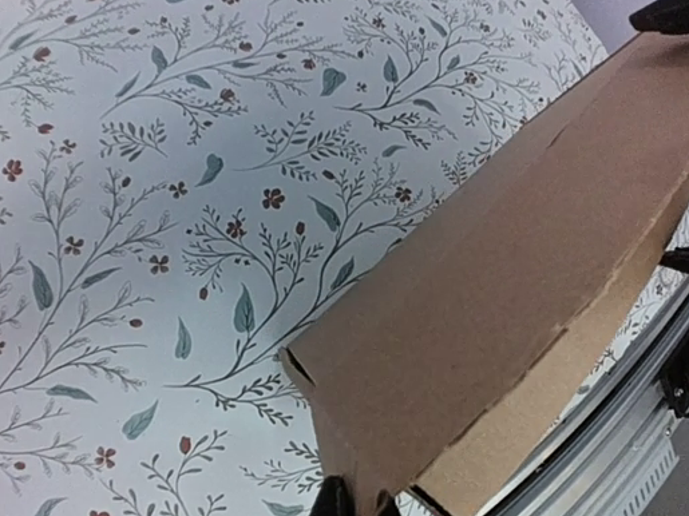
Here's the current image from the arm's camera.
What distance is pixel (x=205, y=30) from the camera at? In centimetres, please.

34.1 cm.

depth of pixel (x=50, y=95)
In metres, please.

0.286 m.

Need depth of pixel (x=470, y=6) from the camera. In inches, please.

17.9 in.

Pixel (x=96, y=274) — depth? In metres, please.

0.272 m.

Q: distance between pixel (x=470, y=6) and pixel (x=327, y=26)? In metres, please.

0.192 m.

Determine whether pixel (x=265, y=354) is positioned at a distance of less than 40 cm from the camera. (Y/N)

Y.

